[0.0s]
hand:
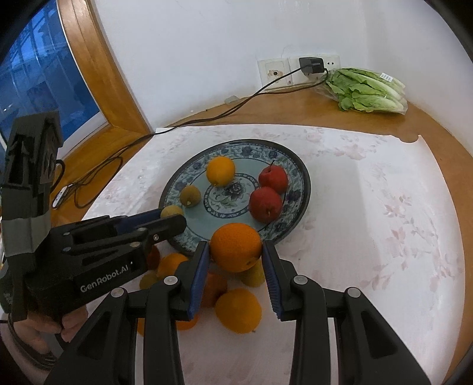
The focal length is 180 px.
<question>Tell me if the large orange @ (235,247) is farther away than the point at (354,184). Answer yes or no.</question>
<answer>No.</answer>
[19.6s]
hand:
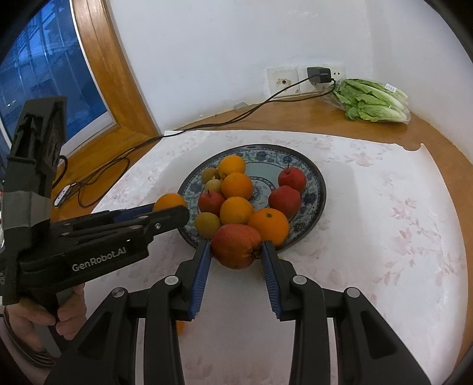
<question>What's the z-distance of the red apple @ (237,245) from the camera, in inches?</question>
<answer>4.3 inches.</answer>
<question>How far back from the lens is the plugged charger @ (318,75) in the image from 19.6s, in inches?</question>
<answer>13.6 inches.</answer>
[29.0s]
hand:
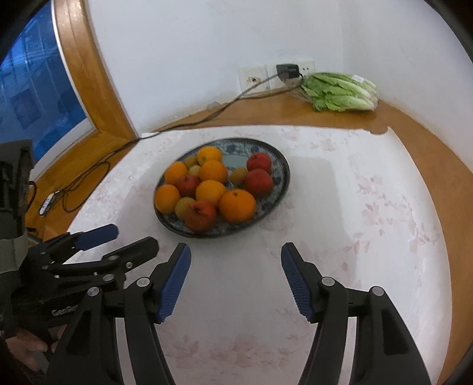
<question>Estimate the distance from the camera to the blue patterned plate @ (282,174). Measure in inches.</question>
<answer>8.2 inches.</answer>
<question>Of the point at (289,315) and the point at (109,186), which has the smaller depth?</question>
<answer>The point at (289,315).</answer>
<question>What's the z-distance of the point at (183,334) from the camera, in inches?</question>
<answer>4.9 inches.</answer>
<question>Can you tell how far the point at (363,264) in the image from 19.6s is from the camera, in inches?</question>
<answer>5.1 inches.</answer>
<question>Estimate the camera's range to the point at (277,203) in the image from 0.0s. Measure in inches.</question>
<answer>6.2 inches.</answer>
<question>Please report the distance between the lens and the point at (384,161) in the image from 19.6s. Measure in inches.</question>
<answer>8.0 inches.</answer>
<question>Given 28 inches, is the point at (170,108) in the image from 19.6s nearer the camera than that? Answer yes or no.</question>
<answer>Yes.</answer>
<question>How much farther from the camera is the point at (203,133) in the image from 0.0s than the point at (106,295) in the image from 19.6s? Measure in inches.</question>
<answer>7.4 inches.</answer>
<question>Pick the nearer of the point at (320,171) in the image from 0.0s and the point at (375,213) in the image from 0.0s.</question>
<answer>The point at (375,213) in the image from 0.0s.</answer>
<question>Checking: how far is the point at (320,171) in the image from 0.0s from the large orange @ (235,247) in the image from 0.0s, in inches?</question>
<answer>6.1 inches.</answer>
